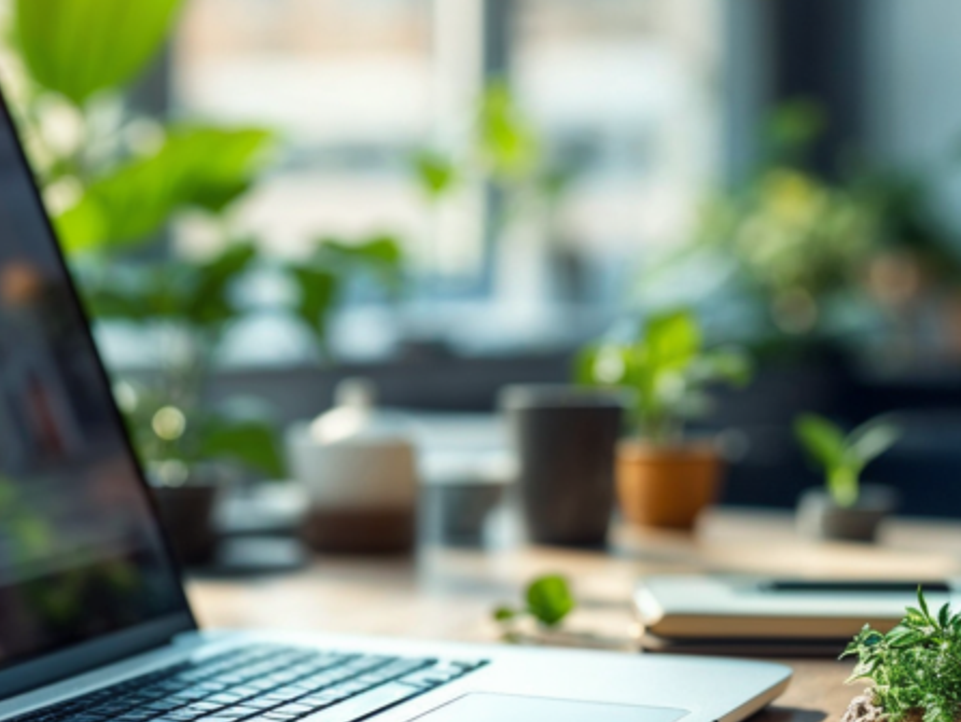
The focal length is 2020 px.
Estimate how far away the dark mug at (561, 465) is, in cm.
164.3
